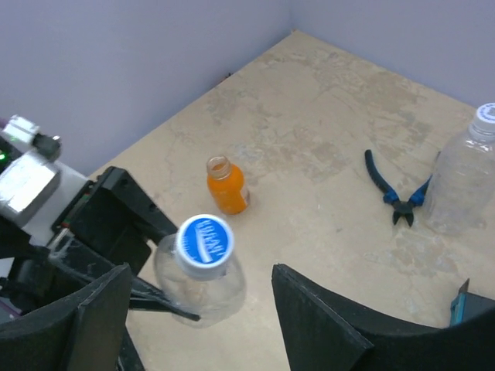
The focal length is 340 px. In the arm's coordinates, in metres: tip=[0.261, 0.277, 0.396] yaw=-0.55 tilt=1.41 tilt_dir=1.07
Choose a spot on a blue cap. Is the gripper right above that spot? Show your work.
Blue cap: pixel (204, 236)
Going straight down, the gripper lands: below the image
Offset right in the image ≈ -0.004 m
Offset up in the image ≈ 0.027 m
Image right, in the arm's axes = (cos(yaw), sin(yaw)) = (cos(-0.55), sin(-0.55)) = (0.853, -0.523)
Image up, in the arm's axes = (-sin(yaw), cos(yaw)) = (0.523, 0.853)
Move = offset right × image right + offset up × image up = -0.004 × (0.853, -0.523) + 0.027 × (0.523, 0.853) = (0.011, 0.025) m
Target = tip + move = (0.261, 0.277) + (0.011, 0.025) = (0.272, 0.302) m
Length of the move = √(0.011² + 0.025²) = 0.027 m
Lined up (within 0.02 m)? 0.027 ≥ 0.02, so no
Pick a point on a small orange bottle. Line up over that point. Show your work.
Small orange bottle: pixel (227, 185)
Going straight down, the gripper lands: below the image
Offset right in the image ≈ -0.049 m
Offset up in the image ≈ 0.283 m
Image right, in the arm's axes = (cos(yaw), sin(yaw)) = (cos(-0.55), sin(-0.55)) = (0.853, -0.523)
Image up, in the arm's axes = (-sin(yaw), cos(yaw)) = (0.523, 0.853)
Move = offset right × image right + offset up × image up = -0.049 × (0.853, -0.523) + 0.283 × (0.523, 0.853) = (0.106, 0.267) m
Target = tip + move = (0.261, 0.277) + (0.106, 0.267) = (0.367, 0.544) m
Length of the move = √(0.106² + 0.267²) = 0.287 m
Lined up already (within 0.02 m)? 0.287 ≥ 0.02, so no
